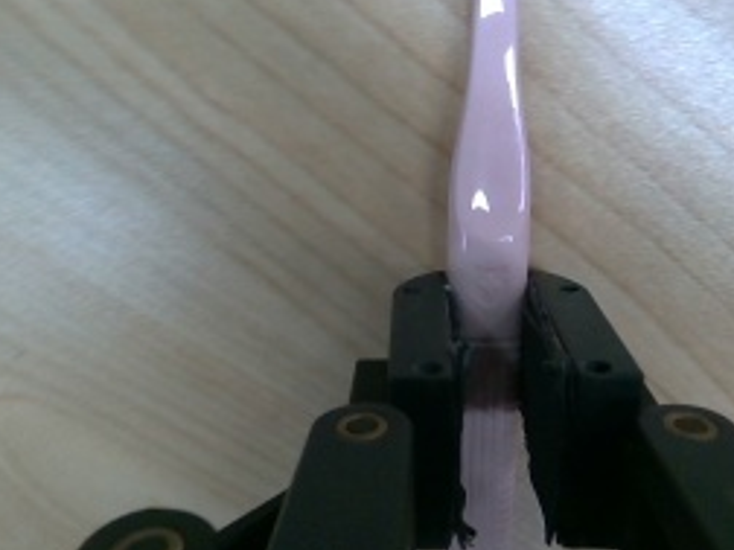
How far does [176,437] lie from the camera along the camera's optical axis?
5.02 inches

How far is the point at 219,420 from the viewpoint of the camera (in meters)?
0.12

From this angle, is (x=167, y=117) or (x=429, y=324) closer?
(x=429, y=324)

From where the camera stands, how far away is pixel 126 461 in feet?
0.43

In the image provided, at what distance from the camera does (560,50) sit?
0.10 metres

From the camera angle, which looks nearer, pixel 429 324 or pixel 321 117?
pixel 429 324

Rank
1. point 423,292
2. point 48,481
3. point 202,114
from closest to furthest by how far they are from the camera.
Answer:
point 423,292 < point 202,114 < point 48,481

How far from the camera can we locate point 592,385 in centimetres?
6.9

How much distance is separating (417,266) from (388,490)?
0.174 feet

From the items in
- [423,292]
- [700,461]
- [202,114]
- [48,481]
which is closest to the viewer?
[700,461]

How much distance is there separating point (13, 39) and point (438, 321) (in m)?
0.09

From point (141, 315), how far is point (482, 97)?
73 mm

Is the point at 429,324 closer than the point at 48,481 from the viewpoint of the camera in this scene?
Yes

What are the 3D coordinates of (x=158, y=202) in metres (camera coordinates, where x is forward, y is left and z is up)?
(0.114, 0.036, 0.013)

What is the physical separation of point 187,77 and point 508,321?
0.07 meters

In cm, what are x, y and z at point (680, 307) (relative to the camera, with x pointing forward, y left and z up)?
(10.5, -5.4, -0.6)

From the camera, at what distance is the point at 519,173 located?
90 mm

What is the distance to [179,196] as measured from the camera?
0.370 ft

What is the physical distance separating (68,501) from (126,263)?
2.18 inches

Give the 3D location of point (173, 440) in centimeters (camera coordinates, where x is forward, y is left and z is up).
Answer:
(12.8, 3.8, -3.3)

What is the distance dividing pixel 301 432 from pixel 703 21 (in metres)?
0.10

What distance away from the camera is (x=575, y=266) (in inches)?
4.15

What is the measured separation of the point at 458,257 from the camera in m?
0.09
